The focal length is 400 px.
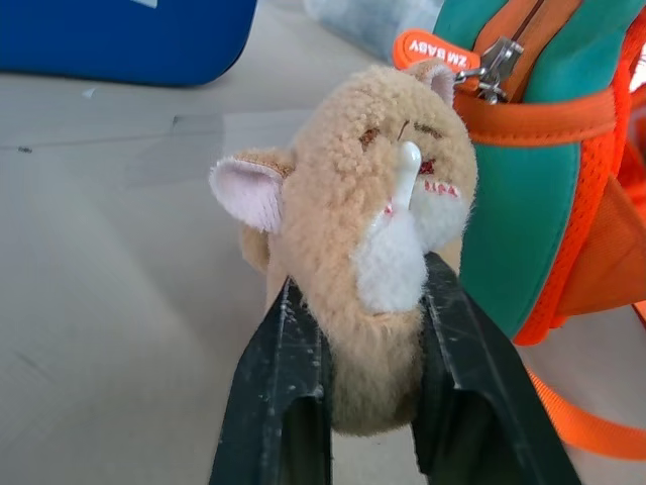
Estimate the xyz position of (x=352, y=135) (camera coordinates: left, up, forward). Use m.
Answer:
(-0.006, 0.021, 0.077)

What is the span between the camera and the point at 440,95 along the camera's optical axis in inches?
3.92

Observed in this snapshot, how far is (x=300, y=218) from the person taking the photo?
75mm

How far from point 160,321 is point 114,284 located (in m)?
0.025

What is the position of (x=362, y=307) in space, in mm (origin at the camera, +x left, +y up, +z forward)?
(-6, -10, 65)

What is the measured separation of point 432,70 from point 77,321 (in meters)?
0.139

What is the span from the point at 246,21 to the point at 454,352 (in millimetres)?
266

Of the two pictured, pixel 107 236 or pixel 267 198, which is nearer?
pixel 267 198

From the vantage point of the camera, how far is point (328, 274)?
0.221ft

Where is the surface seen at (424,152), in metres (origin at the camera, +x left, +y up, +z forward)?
(-0.022, 0.020, 0.085)

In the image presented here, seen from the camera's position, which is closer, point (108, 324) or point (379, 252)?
point (379, 252)

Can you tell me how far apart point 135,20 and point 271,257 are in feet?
0.696

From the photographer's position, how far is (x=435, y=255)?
8.4cm

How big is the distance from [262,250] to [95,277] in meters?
0.090

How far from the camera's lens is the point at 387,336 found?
2.51 inches

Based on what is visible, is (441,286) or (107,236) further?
(107,236)

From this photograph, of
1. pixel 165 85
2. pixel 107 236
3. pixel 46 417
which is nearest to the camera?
pixel 46 417

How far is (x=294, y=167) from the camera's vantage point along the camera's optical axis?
8.3 cm

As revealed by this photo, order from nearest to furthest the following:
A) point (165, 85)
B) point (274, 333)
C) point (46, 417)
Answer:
point (274, 333) < point (46, 417) < point (165, 85)

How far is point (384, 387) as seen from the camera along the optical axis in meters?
0.065

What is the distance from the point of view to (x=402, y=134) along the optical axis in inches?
3.22

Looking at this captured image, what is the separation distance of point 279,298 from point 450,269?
0.034 meters

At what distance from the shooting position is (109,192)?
190mm
